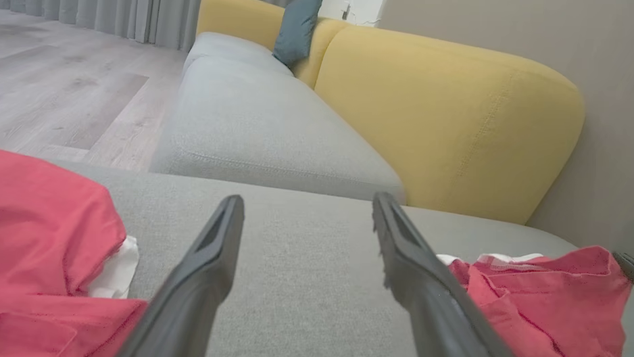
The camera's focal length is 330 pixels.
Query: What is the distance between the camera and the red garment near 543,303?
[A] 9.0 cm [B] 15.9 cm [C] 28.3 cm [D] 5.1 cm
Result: [C]
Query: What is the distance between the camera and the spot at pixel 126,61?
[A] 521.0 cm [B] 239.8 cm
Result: [B]
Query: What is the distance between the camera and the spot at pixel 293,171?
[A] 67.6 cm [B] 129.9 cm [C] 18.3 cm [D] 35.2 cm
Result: [A]
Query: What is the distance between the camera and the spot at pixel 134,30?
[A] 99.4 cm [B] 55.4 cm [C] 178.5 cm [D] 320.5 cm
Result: [D]
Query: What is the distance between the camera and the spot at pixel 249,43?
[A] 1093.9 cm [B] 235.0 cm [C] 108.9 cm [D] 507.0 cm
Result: [B]
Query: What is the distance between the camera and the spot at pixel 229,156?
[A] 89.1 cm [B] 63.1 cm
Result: [B]
